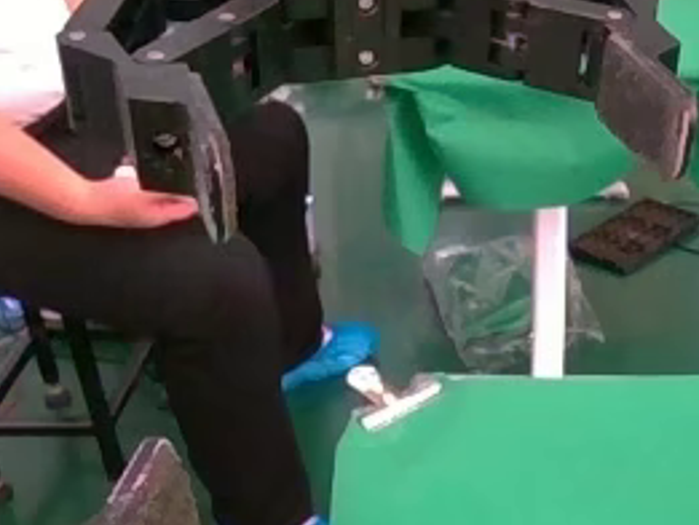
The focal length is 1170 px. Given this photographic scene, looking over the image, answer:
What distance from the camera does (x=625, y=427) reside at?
0.840 m

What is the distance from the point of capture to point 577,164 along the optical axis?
1742 mm

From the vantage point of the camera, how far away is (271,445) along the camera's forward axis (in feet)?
4.888

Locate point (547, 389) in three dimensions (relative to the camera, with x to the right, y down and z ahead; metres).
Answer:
(0.154, 0.099, 0.889)

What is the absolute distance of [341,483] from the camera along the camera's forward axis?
810 millimetres

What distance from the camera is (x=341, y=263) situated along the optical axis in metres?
2.617

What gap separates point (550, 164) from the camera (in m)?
1.747

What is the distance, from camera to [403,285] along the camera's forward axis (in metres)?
2.517

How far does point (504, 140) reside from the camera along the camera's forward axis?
1.755 meters

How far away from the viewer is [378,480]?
31.95 inches
